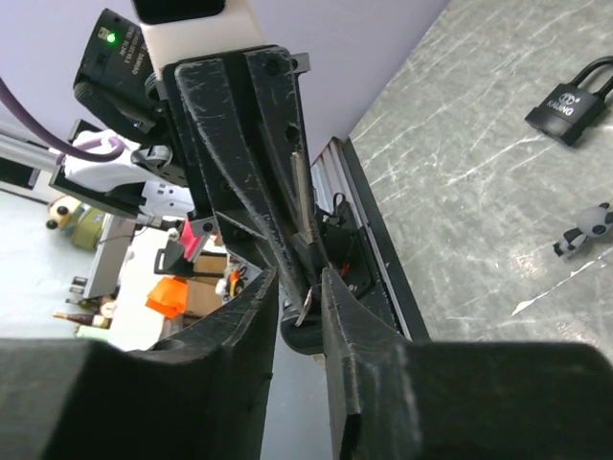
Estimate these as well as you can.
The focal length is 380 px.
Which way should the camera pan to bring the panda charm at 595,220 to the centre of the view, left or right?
right
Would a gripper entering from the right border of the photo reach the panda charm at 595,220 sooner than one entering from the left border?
yes
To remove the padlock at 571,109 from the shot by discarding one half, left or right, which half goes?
right
